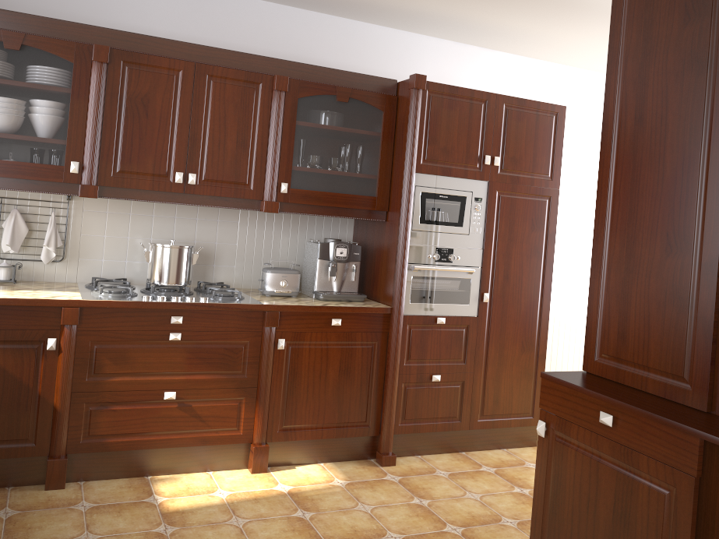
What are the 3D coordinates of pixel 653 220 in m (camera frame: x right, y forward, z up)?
(0.93, 2.16, 0.15)

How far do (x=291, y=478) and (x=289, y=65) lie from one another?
2026 mm

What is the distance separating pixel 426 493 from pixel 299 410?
725 mm

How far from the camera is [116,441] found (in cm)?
316

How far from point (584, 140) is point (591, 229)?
64 centimetres

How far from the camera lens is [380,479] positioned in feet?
11.4

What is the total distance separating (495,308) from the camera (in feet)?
12.9

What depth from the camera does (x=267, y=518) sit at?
294cm

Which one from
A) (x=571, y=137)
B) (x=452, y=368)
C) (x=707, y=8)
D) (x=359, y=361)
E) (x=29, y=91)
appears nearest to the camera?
(x=707, y=8)

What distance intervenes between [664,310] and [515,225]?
1.86 meters

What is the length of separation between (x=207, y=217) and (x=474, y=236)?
1486mm

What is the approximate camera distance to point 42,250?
3.40m

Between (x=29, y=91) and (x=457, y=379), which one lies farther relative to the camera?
(x=457, y=379)

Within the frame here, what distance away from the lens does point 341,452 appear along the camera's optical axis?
365 centimetres

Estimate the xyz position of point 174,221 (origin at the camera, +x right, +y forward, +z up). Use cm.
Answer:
(-100, 372, 26)

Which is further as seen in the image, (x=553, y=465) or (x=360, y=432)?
(x=360, y=432)

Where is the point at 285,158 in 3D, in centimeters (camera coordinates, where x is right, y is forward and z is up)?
(-38, 346, 56)

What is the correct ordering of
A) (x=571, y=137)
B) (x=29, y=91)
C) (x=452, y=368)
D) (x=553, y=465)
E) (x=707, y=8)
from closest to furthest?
(x=707, y=8) → (x=553, y=465) → (x=29, y=91) → (x=452, y=368) → (x=571, y=137)

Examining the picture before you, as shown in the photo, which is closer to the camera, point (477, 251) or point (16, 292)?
point (16, 292)

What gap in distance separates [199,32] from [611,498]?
2.99 metres

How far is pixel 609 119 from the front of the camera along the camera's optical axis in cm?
234

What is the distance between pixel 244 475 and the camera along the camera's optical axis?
3.37 m

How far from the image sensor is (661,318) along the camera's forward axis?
2126 millimetres
